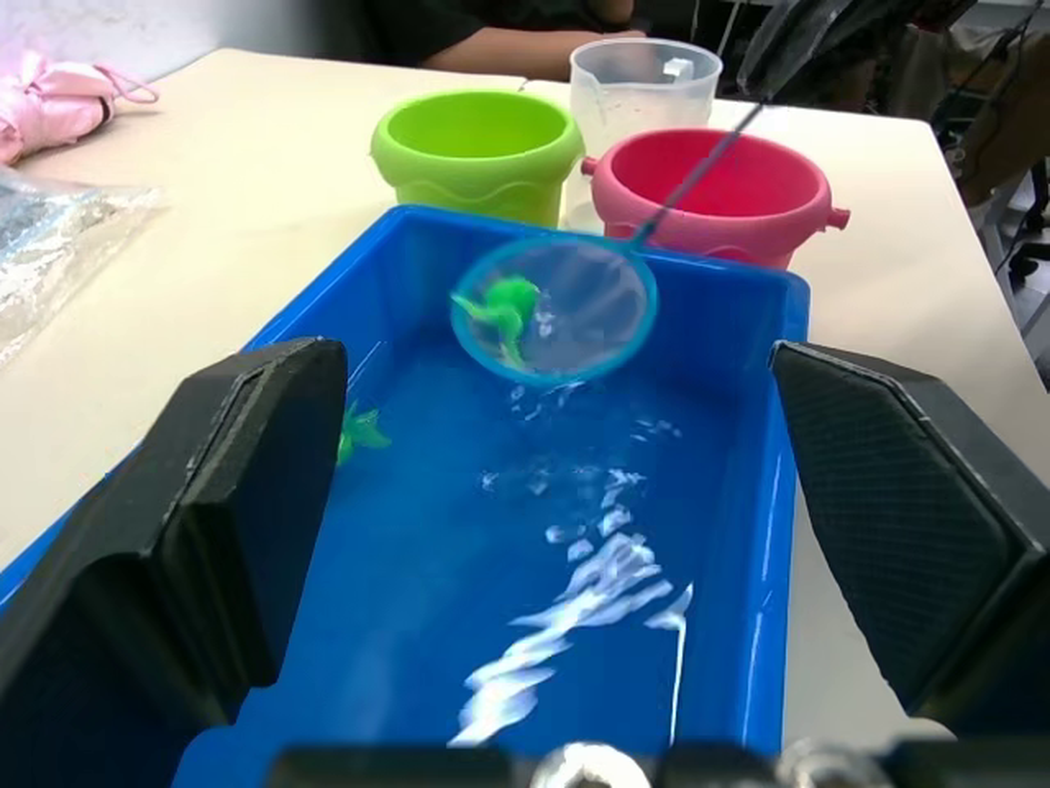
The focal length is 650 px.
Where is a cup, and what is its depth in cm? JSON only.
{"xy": [432, 168], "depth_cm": 31.8}
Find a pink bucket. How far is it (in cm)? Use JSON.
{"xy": [763, 197], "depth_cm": 34.3}
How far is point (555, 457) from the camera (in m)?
0.267
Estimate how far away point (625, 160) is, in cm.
34.3
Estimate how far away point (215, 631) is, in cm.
6.2
